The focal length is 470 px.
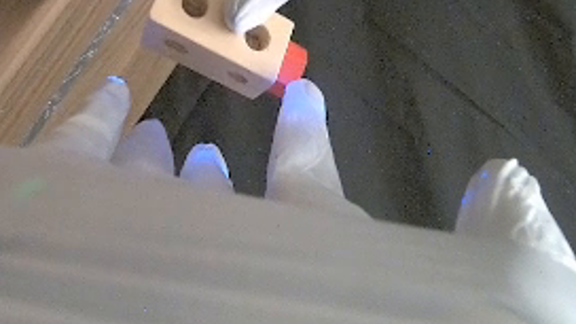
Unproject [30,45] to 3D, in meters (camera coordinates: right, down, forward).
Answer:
(-0.167, -0.070, 0.287)

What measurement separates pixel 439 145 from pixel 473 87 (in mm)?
94

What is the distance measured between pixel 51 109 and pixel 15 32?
110mm

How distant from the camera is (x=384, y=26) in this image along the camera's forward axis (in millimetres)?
679

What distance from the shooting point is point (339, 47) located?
2.192 feet

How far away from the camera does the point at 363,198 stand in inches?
26.31

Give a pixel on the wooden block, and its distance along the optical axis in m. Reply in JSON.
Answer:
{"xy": [219, 26], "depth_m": 0.196}

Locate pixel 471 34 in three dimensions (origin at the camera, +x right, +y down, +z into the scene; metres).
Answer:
(0.267, -0.176, 0.696)

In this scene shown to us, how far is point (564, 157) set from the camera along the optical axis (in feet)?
2.326

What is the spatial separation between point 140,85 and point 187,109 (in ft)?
0.325

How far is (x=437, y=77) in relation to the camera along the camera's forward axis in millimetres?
687

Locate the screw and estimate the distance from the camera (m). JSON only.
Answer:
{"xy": [291, 58], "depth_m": 0.218}

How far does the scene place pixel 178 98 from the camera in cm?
62.8

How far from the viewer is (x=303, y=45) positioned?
0.660 m

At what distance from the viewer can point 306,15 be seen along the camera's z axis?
66.1 centimetres

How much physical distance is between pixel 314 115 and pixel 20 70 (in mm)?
237
